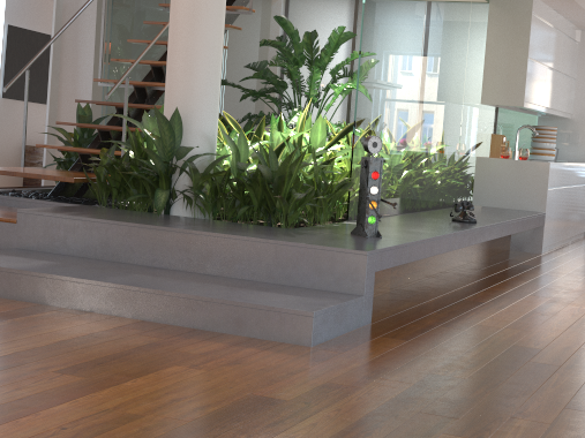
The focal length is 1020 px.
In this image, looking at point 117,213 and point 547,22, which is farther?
point 547,22

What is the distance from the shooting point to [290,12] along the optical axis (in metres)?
10.6

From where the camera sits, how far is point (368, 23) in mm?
6485

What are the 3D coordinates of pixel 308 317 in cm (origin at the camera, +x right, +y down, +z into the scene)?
(7, 43, 445)

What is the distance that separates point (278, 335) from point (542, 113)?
716cm

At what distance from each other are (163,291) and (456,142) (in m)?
4.36

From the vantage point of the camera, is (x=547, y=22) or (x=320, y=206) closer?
(x=320, y=206)

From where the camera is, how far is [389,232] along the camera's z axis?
6.01 meters

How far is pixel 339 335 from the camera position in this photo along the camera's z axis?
186 inches

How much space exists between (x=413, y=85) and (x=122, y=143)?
2225mm

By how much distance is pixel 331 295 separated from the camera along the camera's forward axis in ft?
16.1

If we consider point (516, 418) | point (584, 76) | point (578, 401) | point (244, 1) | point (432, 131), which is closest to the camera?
point (516, 418)

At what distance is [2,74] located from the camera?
10.6 m

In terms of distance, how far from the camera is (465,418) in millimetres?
3445

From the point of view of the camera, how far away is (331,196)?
20.2 ft

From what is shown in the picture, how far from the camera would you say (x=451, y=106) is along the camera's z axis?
8301 millimetres

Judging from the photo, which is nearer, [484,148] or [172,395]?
[172,395]

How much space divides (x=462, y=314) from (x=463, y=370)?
1.38 m

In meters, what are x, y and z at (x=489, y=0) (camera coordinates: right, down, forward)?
(1.75, -1.95, 8.98)

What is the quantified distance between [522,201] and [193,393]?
5.91 metres

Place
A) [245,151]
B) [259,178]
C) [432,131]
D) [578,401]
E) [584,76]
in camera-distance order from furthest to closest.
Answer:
[584,76] > [432,131] > [245,151] > [259,178] > [578,401]

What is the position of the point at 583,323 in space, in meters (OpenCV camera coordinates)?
(1.59, 0.57, 5.48)

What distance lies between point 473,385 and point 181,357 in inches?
45.4
